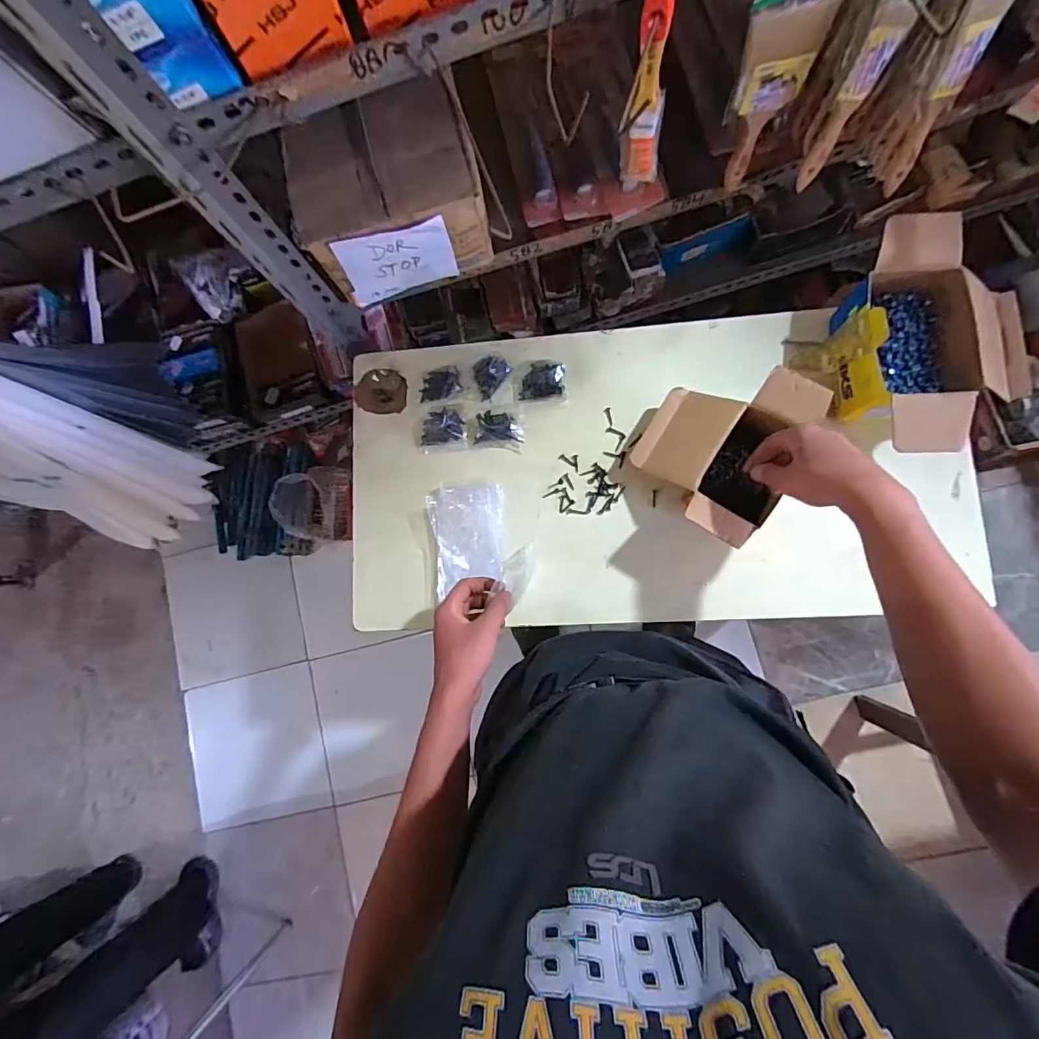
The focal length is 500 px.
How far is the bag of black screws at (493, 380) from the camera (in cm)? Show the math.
Edges: (489, 354), (489, 400)
Real size ≈ 6.3 cm
Size in pixels = 400 - 354 = 46 px
Depth = focal length × real size / size in pixels = 500 × 6.3 / 46 = 68.5 cm
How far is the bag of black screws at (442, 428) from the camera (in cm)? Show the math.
Edges: (417, 428), (468, 428)
Real size ≈ 7.1 cm
Size in pixels = 468 - 417 = 51 px
Depth = focal length × real size / size in pixels = 500 × 7.1 / 51 = 69.6 cm
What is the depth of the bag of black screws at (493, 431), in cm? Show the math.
Edges: (470, 431), (524, 431)
Real size ≈ 7.4 cm
Size in pixels = 524 - 470 = 54 px
Depth = focal length × real size / size in pixels = 500 × 7.4 / 54 = 68.5 cm
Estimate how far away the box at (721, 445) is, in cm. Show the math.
Edges: (783, 366), (687, 520)
Real size ≈ 21.5 cm
Size in pixels = √((783 - 687)² + (520 - 366)²) = 181 px
Depth = focal length × real size / size in pixels = 500 × 21.5 / 181 = 59.4 cm
